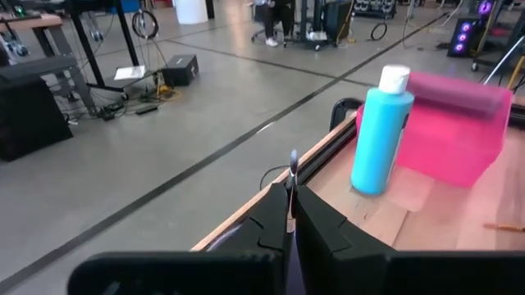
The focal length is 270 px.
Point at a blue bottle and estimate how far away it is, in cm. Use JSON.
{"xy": [389, 102], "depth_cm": 28.4}
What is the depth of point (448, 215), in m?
0.325
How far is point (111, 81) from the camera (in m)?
2.867
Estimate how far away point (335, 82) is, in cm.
287.4
